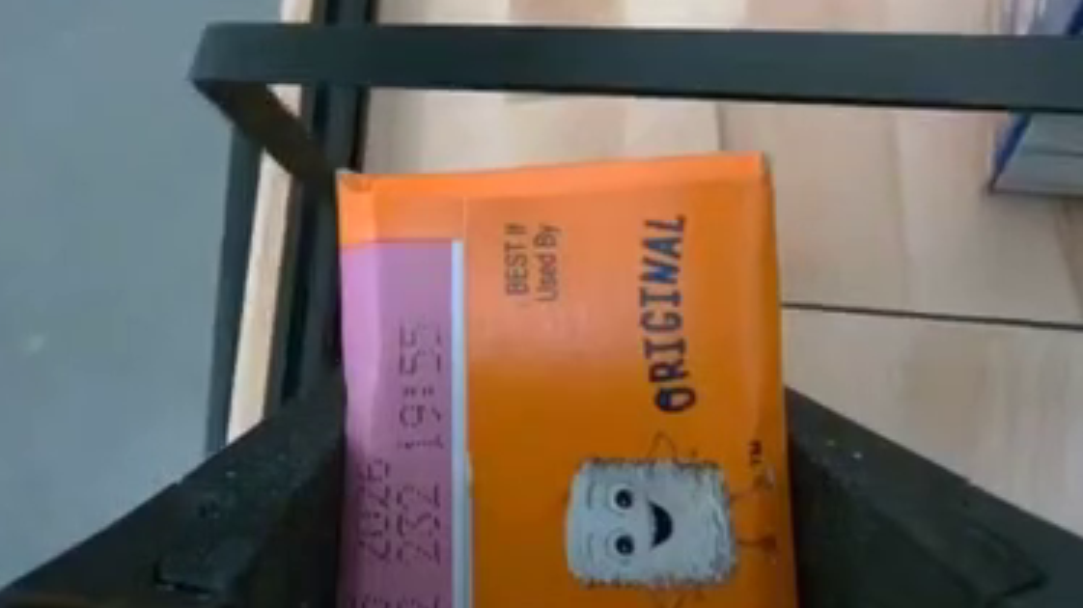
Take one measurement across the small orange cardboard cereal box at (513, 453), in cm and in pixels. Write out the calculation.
Real size ≈ 3.9 cm
Opposite edges: (348, 453), (786, 453)
Size in pixels = 786 - 348 = 438 px
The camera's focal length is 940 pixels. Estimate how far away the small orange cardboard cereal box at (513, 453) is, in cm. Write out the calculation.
Distance = focal length × real size / size in pixels = 940 × 3.9 / 438 = 8.4 cm
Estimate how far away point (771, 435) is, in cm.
8.4
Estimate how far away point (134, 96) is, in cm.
147.4
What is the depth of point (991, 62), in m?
0.121
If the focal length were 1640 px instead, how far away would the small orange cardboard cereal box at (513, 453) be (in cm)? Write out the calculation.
Distance = focal length × real size / size in pixels = 1640 × 3.9 / 438 = 14.6 cm
